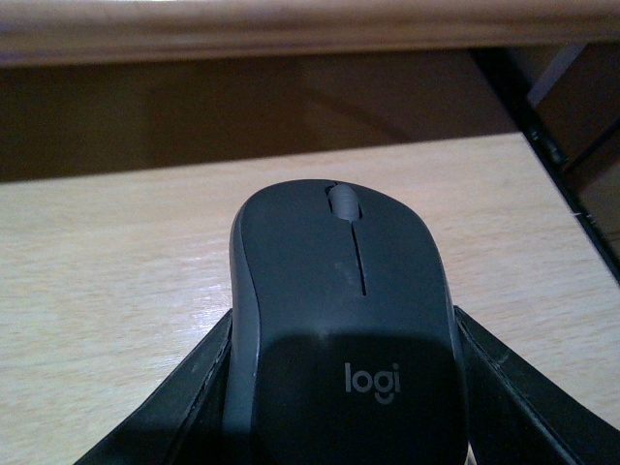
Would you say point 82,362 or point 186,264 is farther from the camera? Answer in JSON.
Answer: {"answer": "point 186,264"}
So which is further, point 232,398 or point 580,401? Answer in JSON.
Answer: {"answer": "point 580,401"}
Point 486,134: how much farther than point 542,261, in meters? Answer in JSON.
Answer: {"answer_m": 0.04}
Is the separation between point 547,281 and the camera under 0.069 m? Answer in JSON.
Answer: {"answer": false}
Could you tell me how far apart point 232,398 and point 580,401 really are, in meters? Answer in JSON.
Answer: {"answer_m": 0.13}
